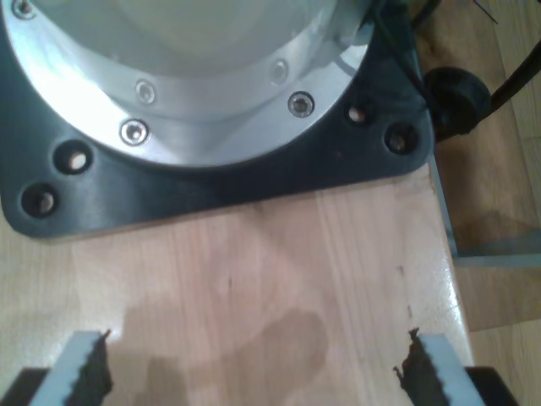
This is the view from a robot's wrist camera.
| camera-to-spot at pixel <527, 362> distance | 86.4 cm |
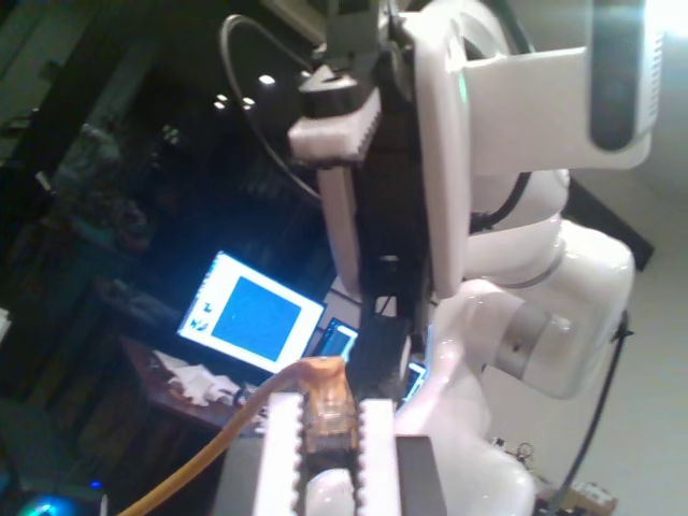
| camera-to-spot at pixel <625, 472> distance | 300.2 cm |
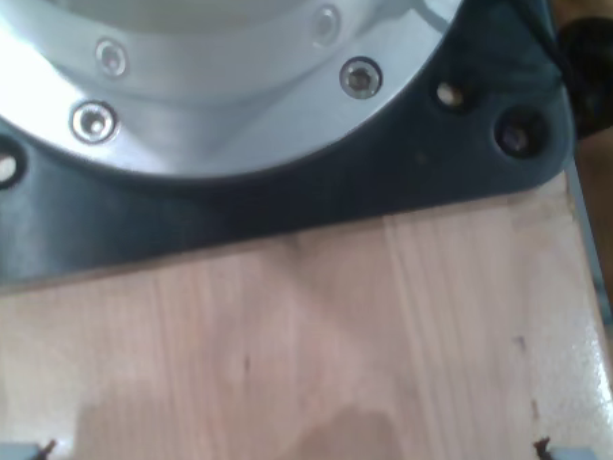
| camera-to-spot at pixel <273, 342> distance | 17.7 cm |
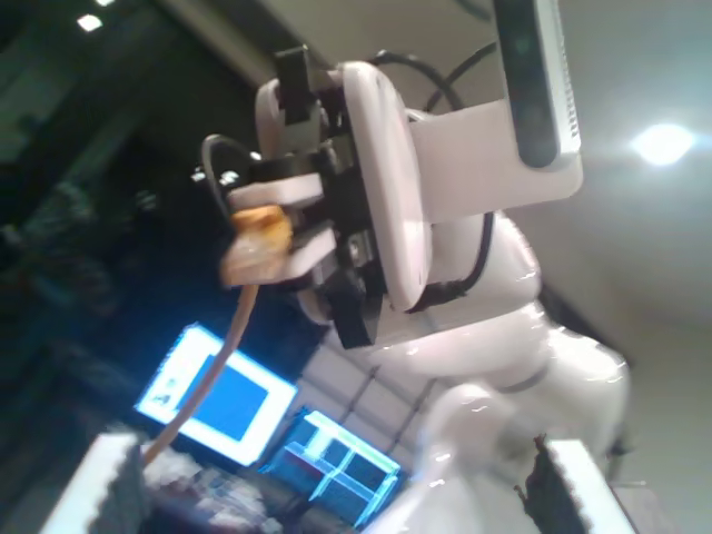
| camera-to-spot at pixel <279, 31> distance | 274.8 cm |
